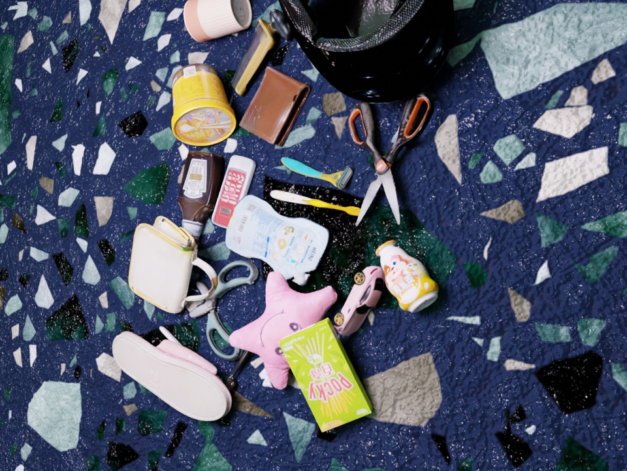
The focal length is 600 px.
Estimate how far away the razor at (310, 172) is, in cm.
101.8
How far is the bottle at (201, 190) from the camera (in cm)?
114.0
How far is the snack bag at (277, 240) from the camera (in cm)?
103.7
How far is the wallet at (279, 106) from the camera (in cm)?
108.3
